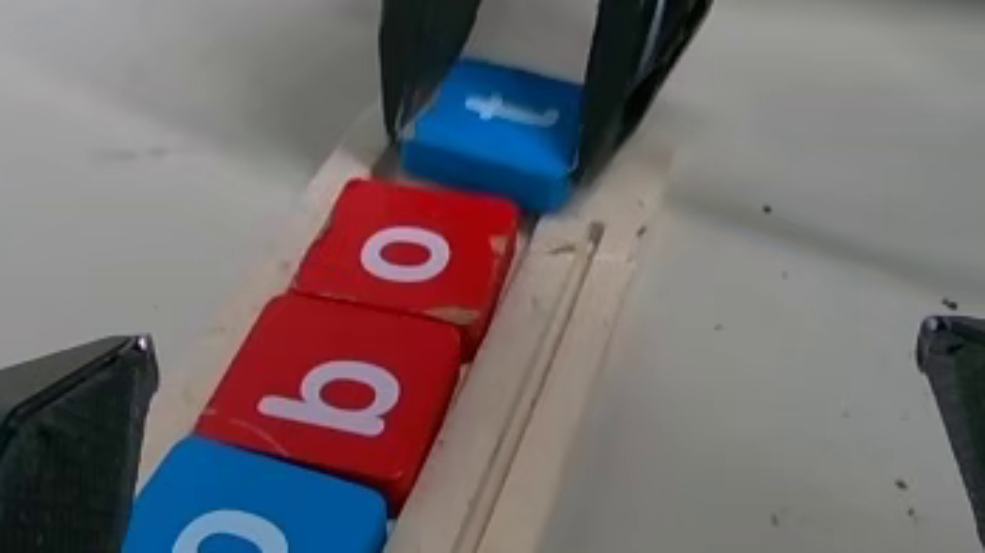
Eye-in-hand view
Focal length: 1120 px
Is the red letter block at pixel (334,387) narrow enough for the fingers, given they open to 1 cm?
no

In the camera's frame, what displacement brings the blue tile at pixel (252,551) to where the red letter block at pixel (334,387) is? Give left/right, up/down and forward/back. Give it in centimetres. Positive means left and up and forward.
[-0.8, 1.9, 2.0]

